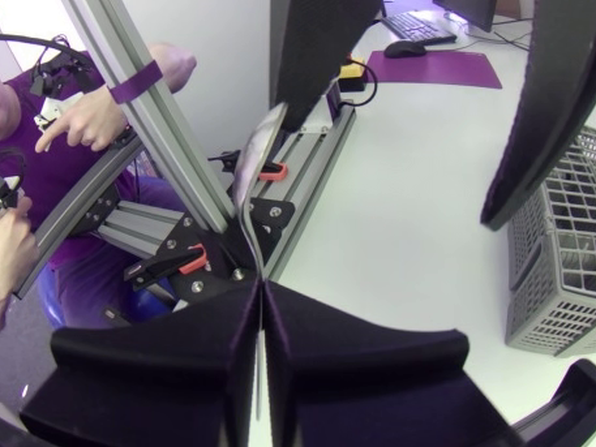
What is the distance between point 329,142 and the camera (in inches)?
17.29

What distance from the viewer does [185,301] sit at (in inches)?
11.84

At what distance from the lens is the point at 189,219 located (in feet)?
1.256

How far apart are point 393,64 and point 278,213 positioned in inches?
23.08

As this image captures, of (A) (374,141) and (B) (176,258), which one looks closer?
(B) (176,258)

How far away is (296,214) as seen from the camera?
1.183ft

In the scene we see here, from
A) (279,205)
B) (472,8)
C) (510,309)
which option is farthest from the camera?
(472,8)

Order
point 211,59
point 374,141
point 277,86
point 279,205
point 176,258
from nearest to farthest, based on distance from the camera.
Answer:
1. point 277,86
2. point 176,258
3. point 279,205
4. point 374,141
5. point 211,59

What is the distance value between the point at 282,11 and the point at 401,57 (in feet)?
2.553

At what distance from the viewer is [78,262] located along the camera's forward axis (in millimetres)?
677

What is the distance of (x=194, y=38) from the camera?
1.122m

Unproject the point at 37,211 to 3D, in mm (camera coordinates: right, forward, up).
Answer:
(-598, 489, 19)

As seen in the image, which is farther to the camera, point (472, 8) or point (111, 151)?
point (472, 8)

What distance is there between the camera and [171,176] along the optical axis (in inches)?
9.22

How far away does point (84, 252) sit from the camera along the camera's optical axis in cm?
69.6

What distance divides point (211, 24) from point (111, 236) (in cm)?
121.1

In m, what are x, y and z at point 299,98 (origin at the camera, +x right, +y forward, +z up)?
(0.001, 0.097, 0.044)

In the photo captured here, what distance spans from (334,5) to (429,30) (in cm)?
99.0

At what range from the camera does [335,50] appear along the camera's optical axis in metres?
0.094

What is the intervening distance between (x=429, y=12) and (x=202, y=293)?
1457 millimetres

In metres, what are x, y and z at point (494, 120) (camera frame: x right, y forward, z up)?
(0.367, 0.432, 0.179)

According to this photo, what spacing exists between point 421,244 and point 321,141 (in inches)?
8.87
